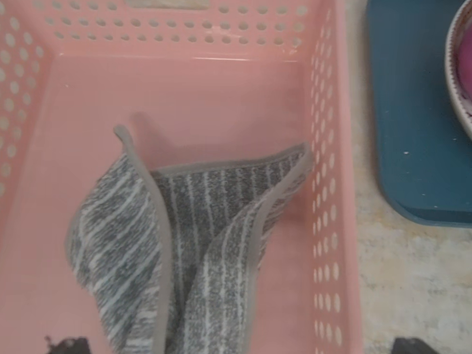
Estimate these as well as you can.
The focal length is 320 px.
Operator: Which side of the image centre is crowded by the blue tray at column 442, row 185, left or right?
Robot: right
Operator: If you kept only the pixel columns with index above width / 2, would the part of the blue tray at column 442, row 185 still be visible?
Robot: yes
